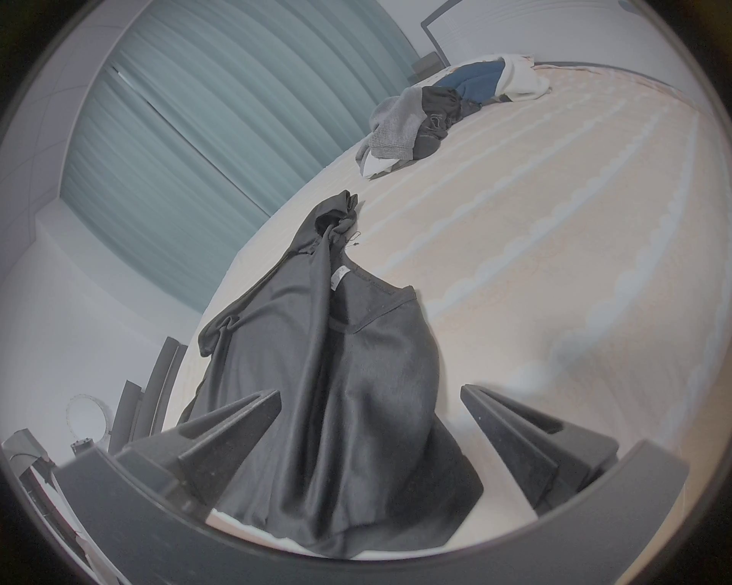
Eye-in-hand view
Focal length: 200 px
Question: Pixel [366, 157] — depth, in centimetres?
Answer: 37.9 cm

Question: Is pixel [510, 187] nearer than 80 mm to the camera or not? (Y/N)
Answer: N

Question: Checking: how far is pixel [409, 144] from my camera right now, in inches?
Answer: 11.1 in

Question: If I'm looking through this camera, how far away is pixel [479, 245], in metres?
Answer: 0.141 m

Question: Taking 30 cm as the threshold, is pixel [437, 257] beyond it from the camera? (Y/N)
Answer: N

